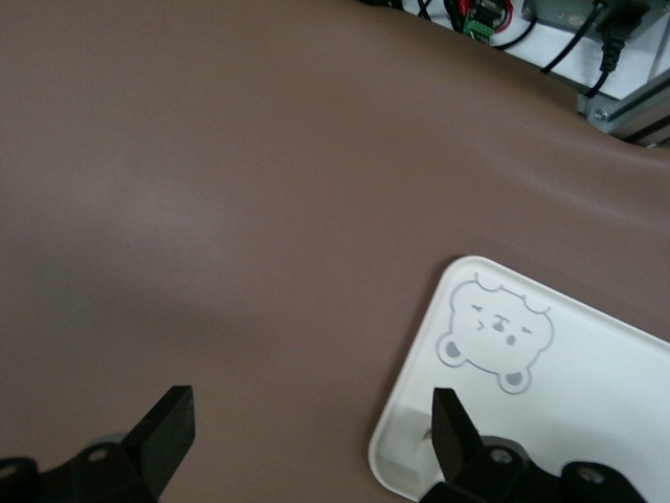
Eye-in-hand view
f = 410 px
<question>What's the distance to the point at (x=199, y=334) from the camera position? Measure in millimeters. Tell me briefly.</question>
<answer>Its depth is about 365 millimeters.</answer>
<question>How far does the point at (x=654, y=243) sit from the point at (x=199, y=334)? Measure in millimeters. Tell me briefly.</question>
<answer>Roughly 446 millimeters in a straight line.</answer>
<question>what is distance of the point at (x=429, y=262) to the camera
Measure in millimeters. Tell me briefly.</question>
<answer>I'd say 383 millimeters.</answer>
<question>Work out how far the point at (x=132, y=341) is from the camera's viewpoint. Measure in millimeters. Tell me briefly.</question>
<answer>The point at (x=132, y=341) sits about 361 millimeters away.</answer>
